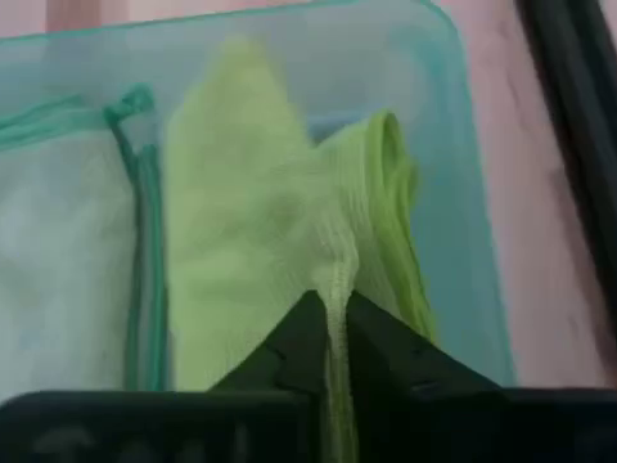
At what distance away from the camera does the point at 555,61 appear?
0.18 metres

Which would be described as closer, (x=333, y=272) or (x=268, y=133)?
(x=333, y=272)

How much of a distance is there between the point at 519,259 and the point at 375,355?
118mm

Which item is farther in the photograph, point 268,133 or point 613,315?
point 613,315

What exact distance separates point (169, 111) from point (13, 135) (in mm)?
63

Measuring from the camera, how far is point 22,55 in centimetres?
19.8

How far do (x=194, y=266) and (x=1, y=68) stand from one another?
16.7 centimetres

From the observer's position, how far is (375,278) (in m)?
0.10

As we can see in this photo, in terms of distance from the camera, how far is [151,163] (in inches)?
6.13

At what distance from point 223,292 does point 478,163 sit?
12.2 centimetres

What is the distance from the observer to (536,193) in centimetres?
17.4

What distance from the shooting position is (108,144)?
0.15 m

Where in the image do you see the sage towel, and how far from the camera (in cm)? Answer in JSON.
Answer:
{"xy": [5, 283], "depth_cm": 13.6}

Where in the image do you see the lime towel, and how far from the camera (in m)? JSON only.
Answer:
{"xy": [247, 245], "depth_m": 0.115}

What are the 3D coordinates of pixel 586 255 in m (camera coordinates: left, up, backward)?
(-0.108, -0.009, -0.167)

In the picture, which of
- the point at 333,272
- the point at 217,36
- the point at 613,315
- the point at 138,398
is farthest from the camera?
the point at 217,36

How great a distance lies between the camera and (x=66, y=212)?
0.462ft

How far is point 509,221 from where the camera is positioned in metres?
0.17

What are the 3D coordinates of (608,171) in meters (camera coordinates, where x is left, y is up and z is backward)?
(-0.113, 0.023, -0.163)
